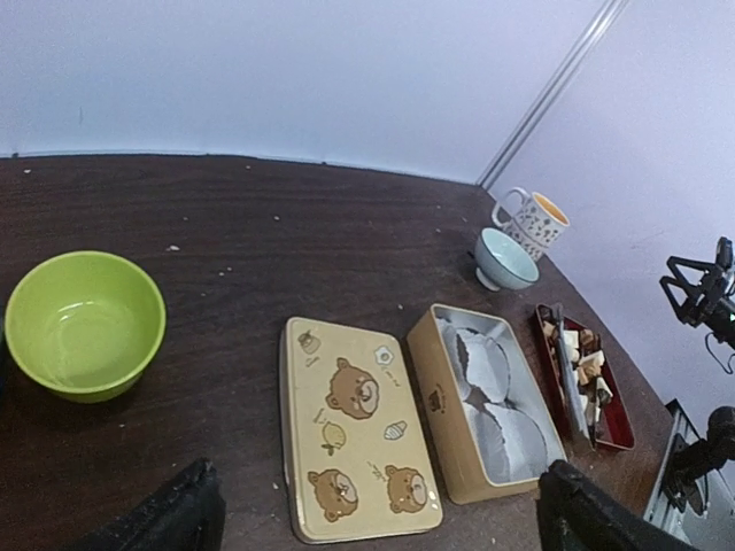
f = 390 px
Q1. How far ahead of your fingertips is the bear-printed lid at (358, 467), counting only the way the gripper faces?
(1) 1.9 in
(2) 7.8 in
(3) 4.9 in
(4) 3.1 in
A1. (3) 4.9 in

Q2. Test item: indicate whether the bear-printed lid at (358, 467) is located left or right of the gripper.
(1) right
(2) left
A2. (2) left

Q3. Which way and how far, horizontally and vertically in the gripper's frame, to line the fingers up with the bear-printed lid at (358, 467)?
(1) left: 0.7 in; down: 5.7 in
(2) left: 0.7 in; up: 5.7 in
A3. (1) left: 0.7 in; down: 5.7 in

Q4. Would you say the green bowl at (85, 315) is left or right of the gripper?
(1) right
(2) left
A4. (2) left

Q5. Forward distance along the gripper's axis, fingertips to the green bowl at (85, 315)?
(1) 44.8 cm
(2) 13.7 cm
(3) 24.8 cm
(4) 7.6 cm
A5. (2) 13.7 cm

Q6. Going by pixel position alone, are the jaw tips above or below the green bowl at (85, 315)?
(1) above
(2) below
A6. (2) below

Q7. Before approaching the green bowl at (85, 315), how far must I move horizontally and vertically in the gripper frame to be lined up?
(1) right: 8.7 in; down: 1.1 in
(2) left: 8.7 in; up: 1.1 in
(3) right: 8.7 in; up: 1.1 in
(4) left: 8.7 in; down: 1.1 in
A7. (4) left: 8.7 in; down: 1.1 in

